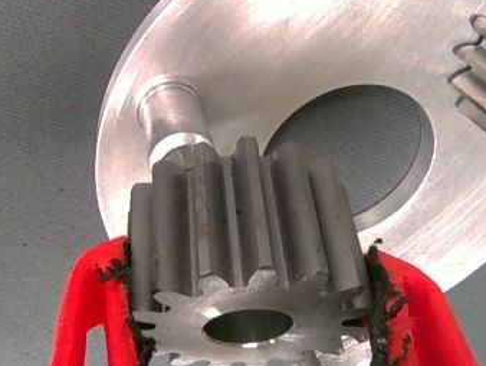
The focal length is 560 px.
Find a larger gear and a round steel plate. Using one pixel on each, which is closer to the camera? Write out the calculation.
Larger gear: at (250, 274), depth ≈ 7.9 cm
Round steel plate: at (327, 0), depth ≈ 13.0 cm
Compare the depths: 7.9 < 13.0
Answer: larger gear
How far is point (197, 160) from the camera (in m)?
0.093
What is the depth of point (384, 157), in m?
0.166
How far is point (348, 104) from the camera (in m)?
0.153
